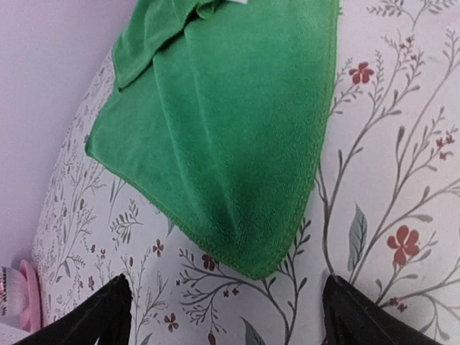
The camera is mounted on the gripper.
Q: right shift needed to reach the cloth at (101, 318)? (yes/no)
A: No.
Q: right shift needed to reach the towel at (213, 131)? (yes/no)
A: No.
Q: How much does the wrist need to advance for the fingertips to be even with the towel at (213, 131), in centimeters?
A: Around 8.7 cm forward.
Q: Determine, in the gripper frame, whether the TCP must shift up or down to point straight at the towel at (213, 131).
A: The gripper should go up.
